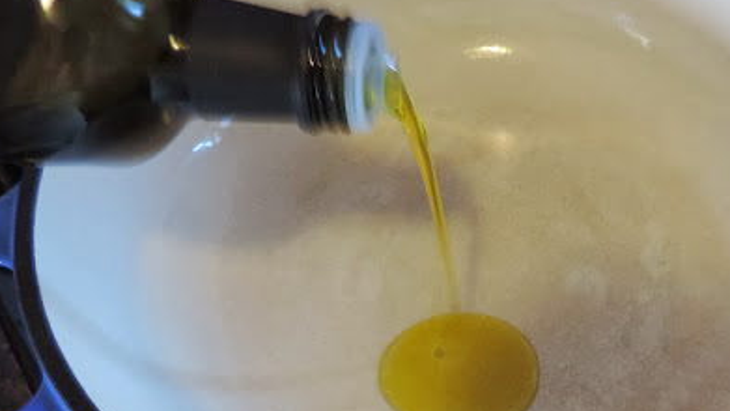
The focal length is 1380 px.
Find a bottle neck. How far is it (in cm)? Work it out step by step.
Location: (280, 66)
Endpoints: (182, 51), (381, 81)
Apparent size = sqrt((381 - 182)^2 + (81 - 51)^2) = 201 px
Real size: about 6.1 cm
Distance = focal length * real size / apparent size = 1380 * 6.1 / 201 = 41.9 cm
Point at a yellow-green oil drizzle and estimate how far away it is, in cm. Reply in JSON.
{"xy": [454, 342], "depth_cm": 50.5}
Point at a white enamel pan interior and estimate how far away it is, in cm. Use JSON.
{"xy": [564, 232], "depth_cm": 52.8}
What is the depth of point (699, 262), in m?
0.514
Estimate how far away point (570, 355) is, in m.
0.495
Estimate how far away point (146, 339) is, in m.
0.466
